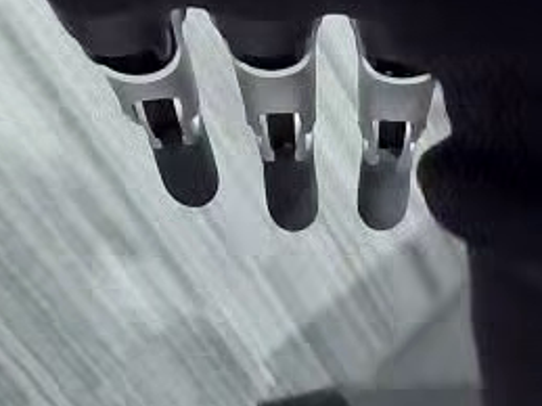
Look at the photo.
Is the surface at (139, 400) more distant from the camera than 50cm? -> Yes
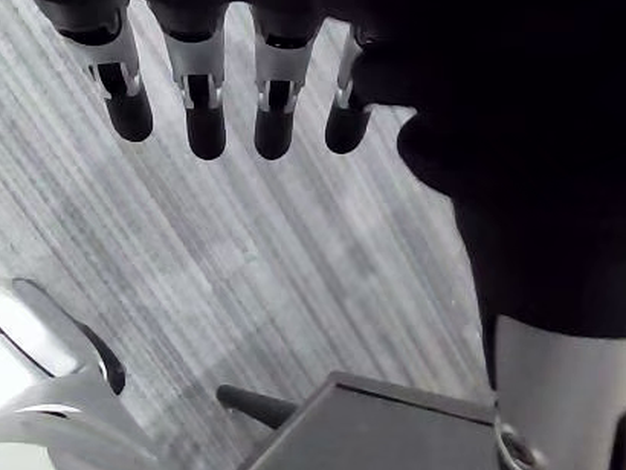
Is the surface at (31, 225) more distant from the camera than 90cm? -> No
